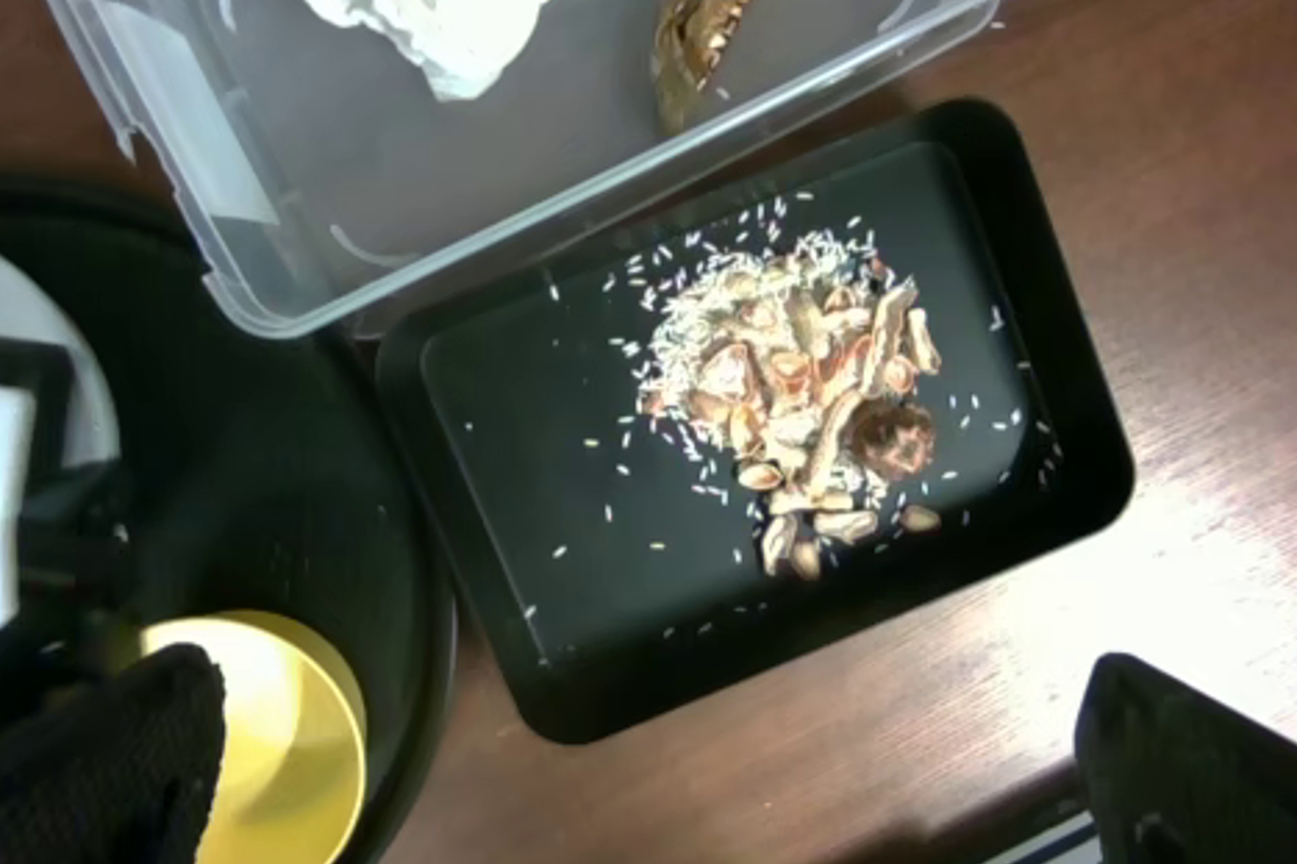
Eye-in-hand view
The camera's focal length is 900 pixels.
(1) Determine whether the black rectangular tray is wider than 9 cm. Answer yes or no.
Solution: yes
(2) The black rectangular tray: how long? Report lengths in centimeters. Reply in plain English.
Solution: 27.6 cm or so.
